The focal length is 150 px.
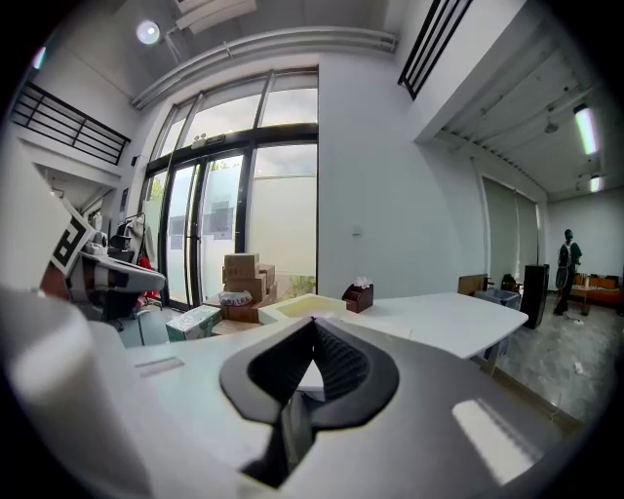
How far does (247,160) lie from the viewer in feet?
5.642

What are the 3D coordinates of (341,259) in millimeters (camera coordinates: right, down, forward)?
(263, 129, 1382)

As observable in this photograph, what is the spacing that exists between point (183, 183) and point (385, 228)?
292.2cm

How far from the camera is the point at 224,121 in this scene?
175.1cm

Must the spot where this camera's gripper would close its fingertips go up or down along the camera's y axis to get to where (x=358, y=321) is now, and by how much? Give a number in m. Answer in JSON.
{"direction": "down", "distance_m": 0.266}

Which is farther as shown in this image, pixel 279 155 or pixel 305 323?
pixel 279 155

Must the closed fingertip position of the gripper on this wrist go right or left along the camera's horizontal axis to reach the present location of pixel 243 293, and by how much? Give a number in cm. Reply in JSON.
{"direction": "left", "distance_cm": 49.0}

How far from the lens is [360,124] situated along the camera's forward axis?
1.385 m

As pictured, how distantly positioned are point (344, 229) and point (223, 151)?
2.057 m

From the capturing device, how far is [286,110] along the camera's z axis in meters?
1.730

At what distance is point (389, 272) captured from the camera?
1.361 metres

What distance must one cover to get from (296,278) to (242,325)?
98.1 centimetres

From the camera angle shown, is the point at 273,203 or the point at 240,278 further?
the point at 273,203

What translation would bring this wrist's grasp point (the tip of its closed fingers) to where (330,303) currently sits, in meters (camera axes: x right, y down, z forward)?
(0.084, 0.226, 0.578)

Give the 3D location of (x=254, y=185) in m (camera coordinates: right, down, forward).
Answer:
(-0.776, -0.796, 1.777)

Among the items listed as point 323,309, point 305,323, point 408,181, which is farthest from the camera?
point 408,181

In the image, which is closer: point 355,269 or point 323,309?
point 323,309

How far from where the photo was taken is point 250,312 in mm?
880

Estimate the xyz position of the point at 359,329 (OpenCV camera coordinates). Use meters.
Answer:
(0.028, 0.052, 0.082)

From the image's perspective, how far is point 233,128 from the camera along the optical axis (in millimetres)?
1736

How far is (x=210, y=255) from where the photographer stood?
1.793 m

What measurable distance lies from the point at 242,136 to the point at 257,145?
0.921ft

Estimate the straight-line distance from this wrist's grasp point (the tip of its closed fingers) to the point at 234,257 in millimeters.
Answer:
1012

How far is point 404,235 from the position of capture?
4.462 ft

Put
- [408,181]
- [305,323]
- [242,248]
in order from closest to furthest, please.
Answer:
[305,323], [408,181], [242,248]

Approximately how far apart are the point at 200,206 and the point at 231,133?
1.180 meters

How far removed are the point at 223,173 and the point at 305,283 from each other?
1.900m
